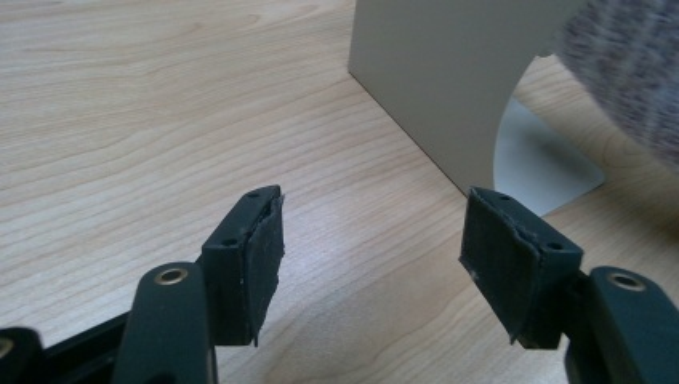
- Distance of the surface at <550, 114> from the lens?
- Its depth is about 8.5 in.
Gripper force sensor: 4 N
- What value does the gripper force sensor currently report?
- The gripper force sensor reports 4 N.
- Compute the depth of the surface at <602, 114> in camera coordinates.
- The camera is 8.8 in from the surface at <602, 114>.
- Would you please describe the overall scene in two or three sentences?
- Two dark gripper fingers extend over a pale surface with a visible wood grain. Beyond them stands a smooth grey panel with a flat piece at its base, and part of a fuzzy, greyish-purple item appears at the upper right. There is nothing held between the fingers.
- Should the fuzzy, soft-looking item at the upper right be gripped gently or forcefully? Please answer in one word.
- Gently
- How far into the scene is the point near <633, 72>, counting from the camera?
- 5.4 in.
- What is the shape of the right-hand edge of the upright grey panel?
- A concave, inward curve
- Please verify whether the lens is less than 6 in from the surface at <279, 298>.
- Yes.
